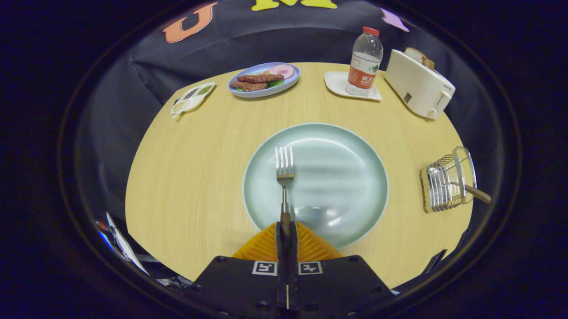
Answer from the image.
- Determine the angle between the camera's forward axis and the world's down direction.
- 26°
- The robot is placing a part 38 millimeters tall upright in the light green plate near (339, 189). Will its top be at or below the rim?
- nope
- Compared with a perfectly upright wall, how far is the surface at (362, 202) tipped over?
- 82°
